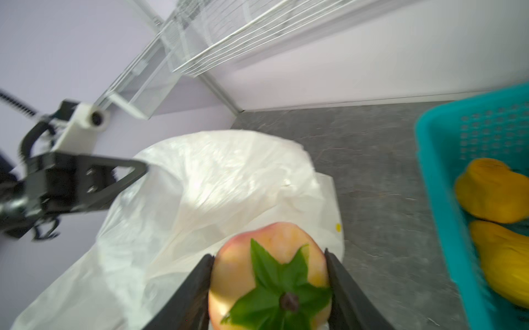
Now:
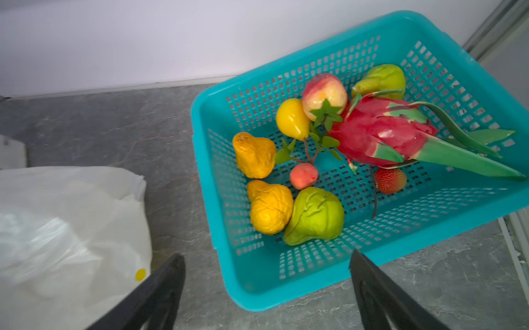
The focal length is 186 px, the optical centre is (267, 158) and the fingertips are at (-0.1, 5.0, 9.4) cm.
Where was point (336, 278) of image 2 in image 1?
out of view
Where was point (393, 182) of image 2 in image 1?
out of view
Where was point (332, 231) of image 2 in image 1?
out of view
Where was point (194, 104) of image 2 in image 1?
[421, 119]
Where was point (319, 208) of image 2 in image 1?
out of view
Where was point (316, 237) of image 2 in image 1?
out of view
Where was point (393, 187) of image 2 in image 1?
out of view
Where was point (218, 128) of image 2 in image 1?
[441, 148]
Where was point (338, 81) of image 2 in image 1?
out of view
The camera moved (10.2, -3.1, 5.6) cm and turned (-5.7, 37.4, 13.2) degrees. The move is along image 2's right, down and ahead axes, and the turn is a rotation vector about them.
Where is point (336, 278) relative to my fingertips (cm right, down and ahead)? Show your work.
In image 1: out of view, so can't triangulate
Depth by eye: about 17.1 cm
Right of the camera: about 6.4 cm
Down from the camera: about 10.4 cm
From the fingertips = (right, down, depth) - fingertips = (6.4, 10.4, 17.1) - (-0.1, 5.0, 9.4) = (6.5, 5.4, 7.7) cm
Would closing now pinch that exact spot? no
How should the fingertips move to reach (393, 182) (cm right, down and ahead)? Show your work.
In image 1: out of view, so can't triangulate
Depth by eye: about 25.5 cm
Right of the camera: about 17.4 cm
Down from the camera: about 3.1 cm
From the fingertips = (right, down, depth) - fingertips = (17.4, 3.1, 25.5) - (-0.1, 5.0, 9.4) = (17.5, -1.9, 16.1) cm
Would closing now pinch that exact spot? no
